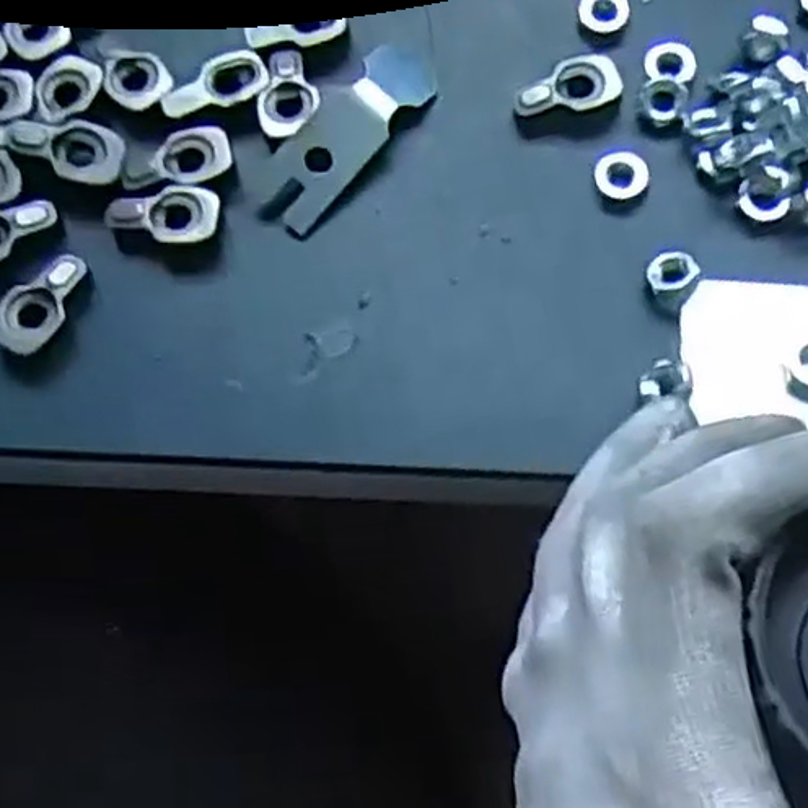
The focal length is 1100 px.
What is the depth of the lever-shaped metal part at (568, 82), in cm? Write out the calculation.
Edge pixels: (514, 104), (622, 78)
Real span ≈ 3.1 cm
Span in the image = √((622 - 514)² + (104 - 78)²) = 111 px
Distance from the camera = focal length × real span / span in the image = 1100 × 3.1 / 111 = 30.7 cm
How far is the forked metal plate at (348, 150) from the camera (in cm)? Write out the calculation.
Edge pixels: (409, 51), (259, 214)
Real span ≈ 6.1 cm
Span in the image = √((409 - 259)² + (214 - 51)²) = 222 px
Distance from the camera = focal length × real span / span in the image = 1100 × 6.1 / 222 = 30.2 cm
